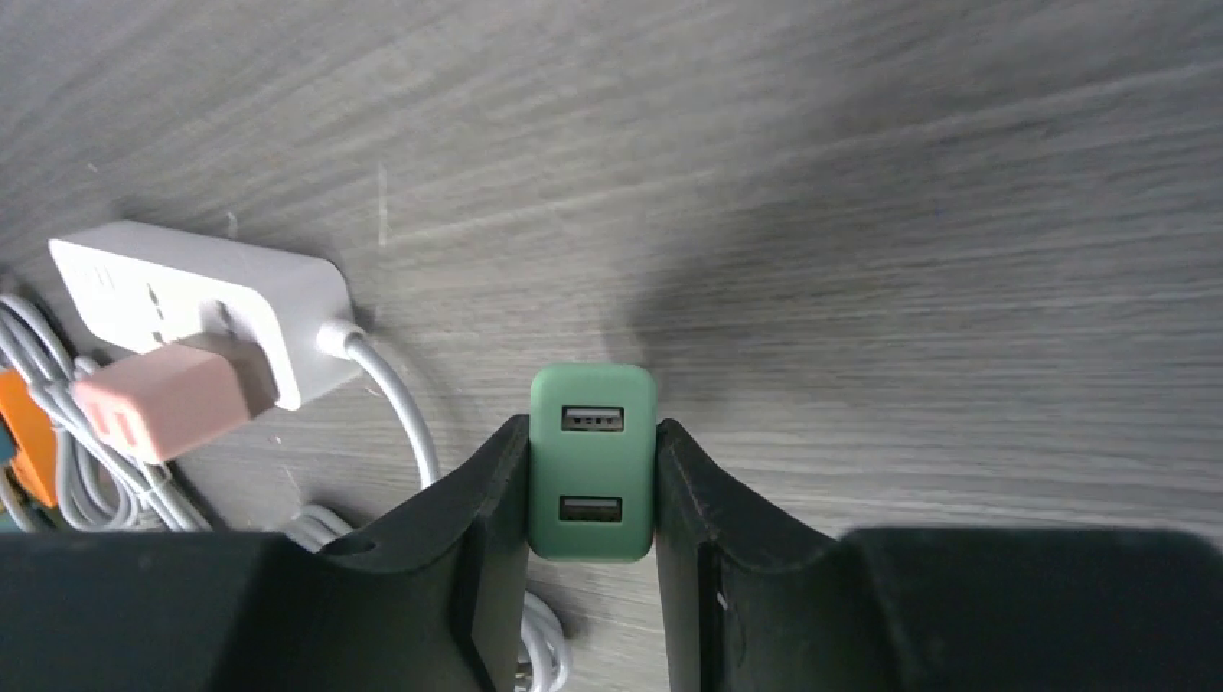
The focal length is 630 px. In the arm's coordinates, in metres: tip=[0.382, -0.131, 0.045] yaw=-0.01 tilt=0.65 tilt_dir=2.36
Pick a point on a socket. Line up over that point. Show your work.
Socket: at (163, 284)
Going straight down, the gripper lands at: (651, 371)
Offset right in the image: about -0.190 m
Offset up in the image: about 0.003 m
Image right, in the arm's axes = (cos(yaw), sin(yaw)) = (cos(-0.01), sin(-0.01)) = (1.000, -0.010)
Image up, in the arm's axes = (-sin(yaw), cos(yaw)) = (0.010, 1.000)
Move = offset right * image right + offset up * image up = -0.190 * (1.000, -0.010) + 0.003 * (0.010, 1.000) = (-0.190, 0.005) m
Goal = tip + move = (0.382, -0.131) + (-0.190, 0.005) = (0.192, -0.126) m
Length of the move = sqrt((-0.190)^2 + 0.005^2) = 0.190 m
Lined up before the move (within 0.02 m)? 0.190 >= 0.02, so no
